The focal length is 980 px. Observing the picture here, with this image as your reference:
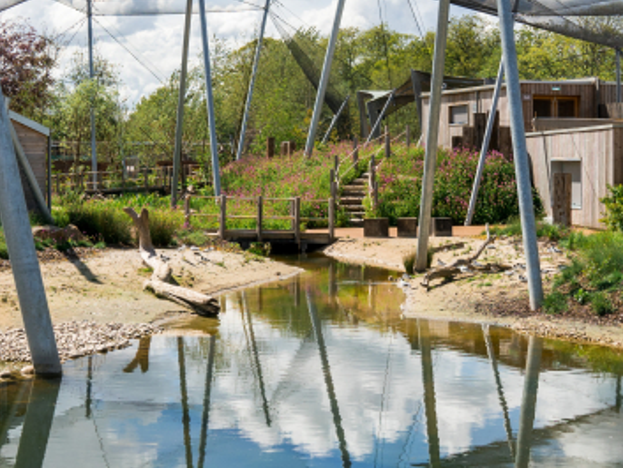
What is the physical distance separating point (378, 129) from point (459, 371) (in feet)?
93.2

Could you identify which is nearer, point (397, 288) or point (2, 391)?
point (2, 391)

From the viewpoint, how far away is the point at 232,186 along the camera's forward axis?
2879 centimetres

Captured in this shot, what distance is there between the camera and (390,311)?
14783mm

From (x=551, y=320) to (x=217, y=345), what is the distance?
4.42 m

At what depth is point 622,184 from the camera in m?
18.0

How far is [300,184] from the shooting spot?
26175 millimetres

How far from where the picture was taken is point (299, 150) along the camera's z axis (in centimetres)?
3267

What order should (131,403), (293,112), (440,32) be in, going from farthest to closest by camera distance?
(293,112) > (440,32) > (131,403)

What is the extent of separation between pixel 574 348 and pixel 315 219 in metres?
12.3

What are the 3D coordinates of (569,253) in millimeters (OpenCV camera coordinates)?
(4267, 298, 16305)

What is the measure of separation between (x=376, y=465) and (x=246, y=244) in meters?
14.8

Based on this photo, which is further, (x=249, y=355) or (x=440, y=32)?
(x=440, y=32)

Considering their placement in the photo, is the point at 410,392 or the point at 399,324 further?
the point at 399,324

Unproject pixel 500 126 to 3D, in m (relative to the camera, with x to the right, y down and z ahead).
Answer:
(5.00, -2.87, 25.74)

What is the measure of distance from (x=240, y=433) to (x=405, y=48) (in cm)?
4589

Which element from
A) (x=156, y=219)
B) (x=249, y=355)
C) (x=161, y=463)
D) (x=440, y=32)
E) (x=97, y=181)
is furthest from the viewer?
(x=97, y=181)

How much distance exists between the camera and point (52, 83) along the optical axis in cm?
3908

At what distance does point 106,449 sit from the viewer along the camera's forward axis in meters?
7.81

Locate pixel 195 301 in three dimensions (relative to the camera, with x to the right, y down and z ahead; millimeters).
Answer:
(-1666, 936, 14308)

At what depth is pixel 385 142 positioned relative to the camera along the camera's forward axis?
28206 millimetres

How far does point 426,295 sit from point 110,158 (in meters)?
25.4

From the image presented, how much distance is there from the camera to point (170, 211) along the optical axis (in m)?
21.6
